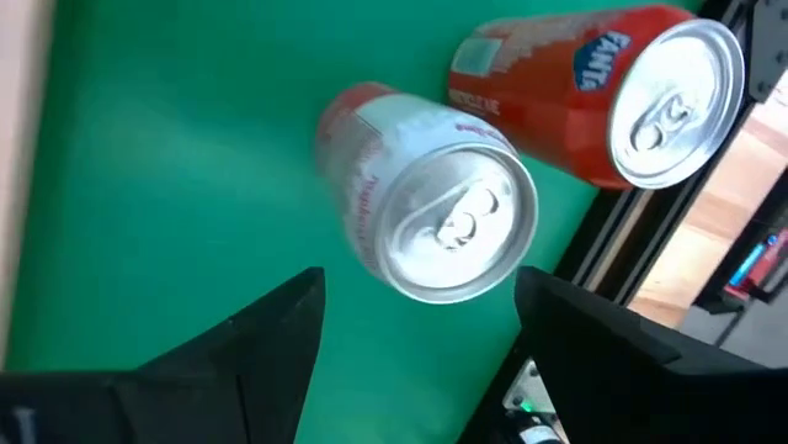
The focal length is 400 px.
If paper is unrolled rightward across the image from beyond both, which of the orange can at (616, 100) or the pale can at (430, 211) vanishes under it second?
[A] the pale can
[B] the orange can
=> B
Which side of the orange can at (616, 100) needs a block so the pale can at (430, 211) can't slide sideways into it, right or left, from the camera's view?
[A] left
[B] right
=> A
